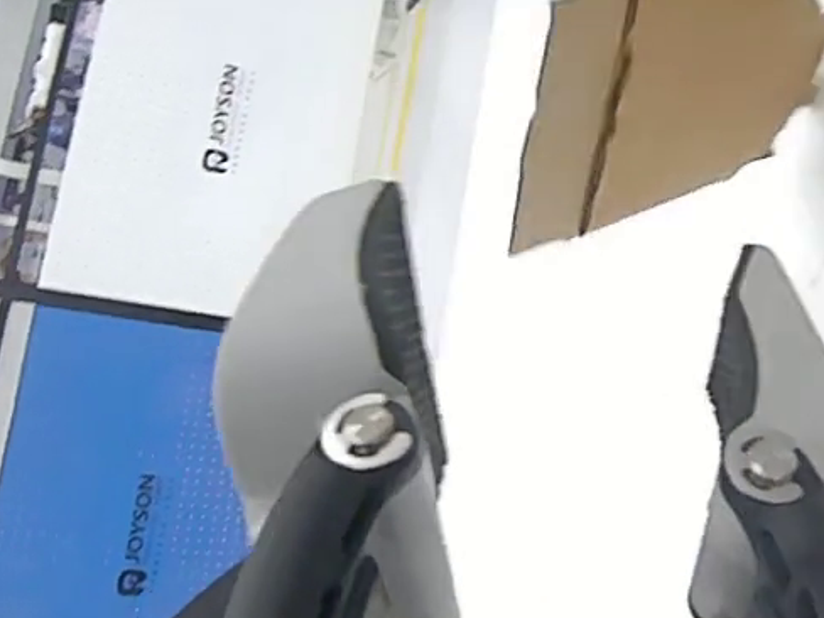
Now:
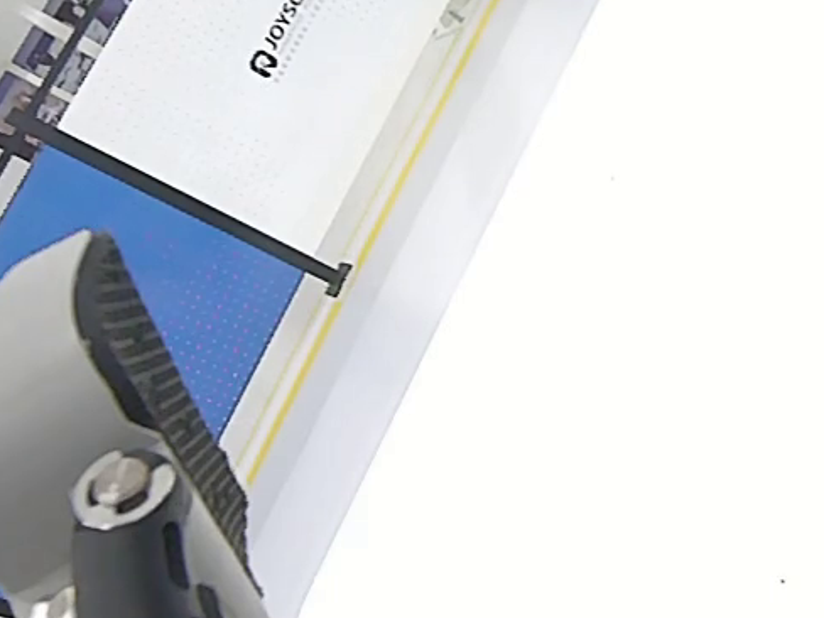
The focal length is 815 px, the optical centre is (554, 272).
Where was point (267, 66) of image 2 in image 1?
[220, 163]
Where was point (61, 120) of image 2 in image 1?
[43, 271]
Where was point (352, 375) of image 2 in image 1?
hidden
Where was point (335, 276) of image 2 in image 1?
hidden
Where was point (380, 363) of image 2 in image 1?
hidden
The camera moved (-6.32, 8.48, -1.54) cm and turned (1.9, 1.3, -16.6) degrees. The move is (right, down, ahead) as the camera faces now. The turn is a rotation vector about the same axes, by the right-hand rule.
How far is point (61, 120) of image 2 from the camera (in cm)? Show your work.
Same point in image 1: (43, 271)
Lens distortion: too large to triangulate
Depth ≈ 254.6 cm
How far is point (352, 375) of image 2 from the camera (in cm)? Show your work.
Same point in image 1: hidden, so can't triangulate
Depth ≈ 251.0 cm
